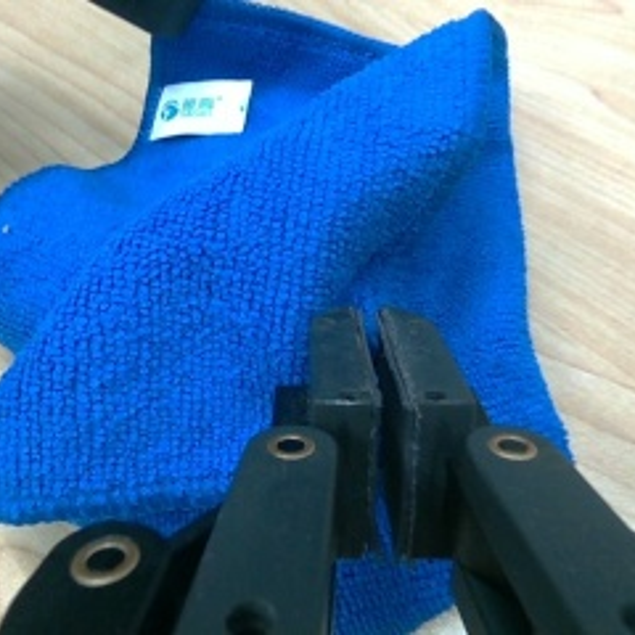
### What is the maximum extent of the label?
~33 millimetres

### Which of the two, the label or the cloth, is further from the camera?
the label

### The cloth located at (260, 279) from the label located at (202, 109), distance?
~110 millimetres

